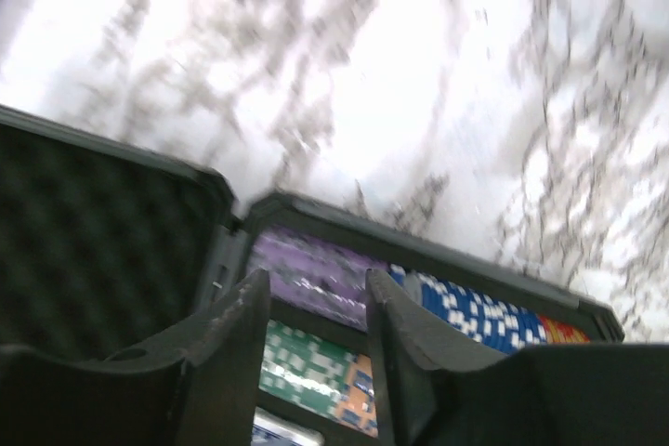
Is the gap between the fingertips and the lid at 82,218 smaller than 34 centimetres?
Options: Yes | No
Yes
